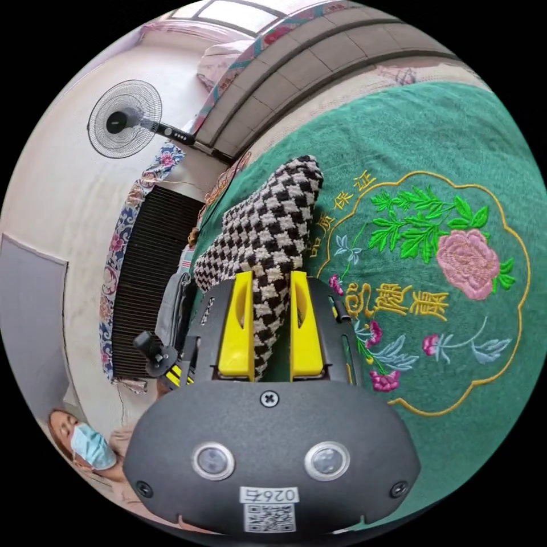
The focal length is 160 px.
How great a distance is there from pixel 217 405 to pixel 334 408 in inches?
1.54

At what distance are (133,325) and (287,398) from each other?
1506mm

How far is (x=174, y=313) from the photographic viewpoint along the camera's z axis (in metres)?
0.727

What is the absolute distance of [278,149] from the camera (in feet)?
1.208

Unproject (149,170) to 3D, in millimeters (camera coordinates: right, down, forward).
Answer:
(-1084, -951, 949)

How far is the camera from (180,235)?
3.898ft

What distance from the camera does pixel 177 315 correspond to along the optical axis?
735 mm

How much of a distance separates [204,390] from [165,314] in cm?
105.3

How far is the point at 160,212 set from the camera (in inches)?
41.60

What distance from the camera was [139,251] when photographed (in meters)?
0.985

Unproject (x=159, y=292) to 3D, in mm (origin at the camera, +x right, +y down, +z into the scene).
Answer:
(-926, 115, 1111)

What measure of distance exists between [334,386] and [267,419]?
2.6 centimetres

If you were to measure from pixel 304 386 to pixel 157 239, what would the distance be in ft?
4.709

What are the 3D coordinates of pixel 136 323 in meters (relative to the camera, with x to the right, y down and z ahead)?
(-1.112, 0.375, 0.981)

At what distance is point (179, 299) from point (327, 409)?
2.816 ft

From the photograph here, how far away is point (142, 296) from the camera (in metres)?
1.018

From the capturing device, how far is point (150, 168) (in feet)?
3.122

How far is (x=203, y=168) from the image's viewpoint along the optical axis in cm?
132.4
